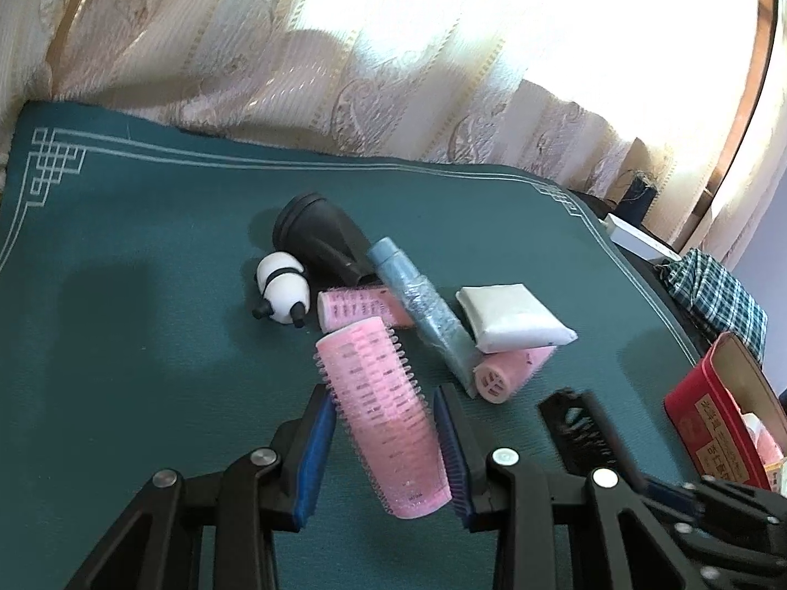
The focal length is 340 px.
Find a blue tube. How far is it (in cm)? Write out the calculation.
Pixel: (424, 312)
Opposite edges: (376, 242), (473, 372)
Size in pixels = sqrt((473 - 376)**2 + (372 - 242)**2) = 162 px
Physical size ~ 9.2 cm
Depth = focal length * physical size / size in pixels = 340 * 9.2 / 162 = 19.3 cm
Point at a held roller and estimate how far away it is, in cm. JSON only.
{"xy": [385, 413], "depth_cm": 10.4}
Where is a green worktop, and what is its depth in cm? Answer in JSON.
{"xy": [105, 331], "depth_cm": 15.9}
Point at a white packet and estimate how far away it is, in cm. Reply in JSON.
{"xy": [514, 317], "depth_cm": 18.9}
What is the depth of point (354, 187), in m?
0.34
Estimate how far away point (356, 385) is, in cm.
10.5
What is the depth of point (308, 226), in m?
0.21
